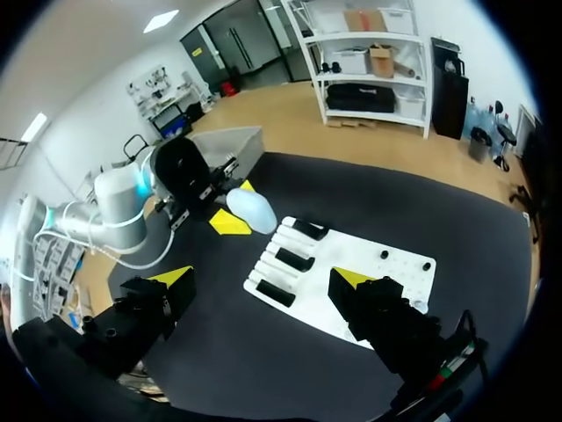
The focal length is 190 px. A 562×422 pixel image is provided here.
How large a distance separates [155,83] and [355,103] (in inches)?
158.81

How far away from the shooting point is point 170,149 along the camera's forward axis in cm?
20.3

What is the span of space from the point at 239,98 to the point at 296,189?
4014 millimetres

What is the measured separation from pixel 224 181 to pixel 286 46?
12.635 ft

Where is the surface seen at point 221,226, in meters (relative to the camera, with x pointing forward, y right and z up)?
(0.194, -0.051, -0.022)

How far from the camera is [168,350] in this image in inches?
10.09

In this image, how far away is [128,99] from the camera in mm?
2559

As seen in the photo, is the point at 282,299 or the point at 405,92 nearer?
the point at 282,299

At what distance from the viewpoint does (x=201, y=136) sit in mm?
643

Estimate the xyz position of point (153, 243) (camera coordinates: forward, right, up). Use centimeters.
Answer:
(46.6, -34.4, -11.4)

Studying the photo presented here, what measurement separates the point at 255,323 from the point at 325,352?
0.122 m

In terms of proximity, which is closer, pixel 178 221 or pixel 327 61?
pixel 178 221

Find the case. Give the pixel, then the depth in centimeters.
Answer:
(251,209), 17.0 centimeters

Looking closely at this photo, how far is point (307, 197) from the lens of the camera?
0.381m

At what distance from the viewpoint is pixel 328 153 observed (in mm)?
1565

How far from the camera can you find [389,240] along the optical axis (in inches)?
10.32

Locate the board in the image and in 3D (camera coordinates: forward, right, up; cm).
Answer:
[351, 250], at (27.6, 13.3, -7.3)

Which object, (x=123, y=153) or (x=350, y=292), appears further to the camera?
(x=123, y=153)

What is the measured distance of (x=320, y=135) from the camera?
5.812ft
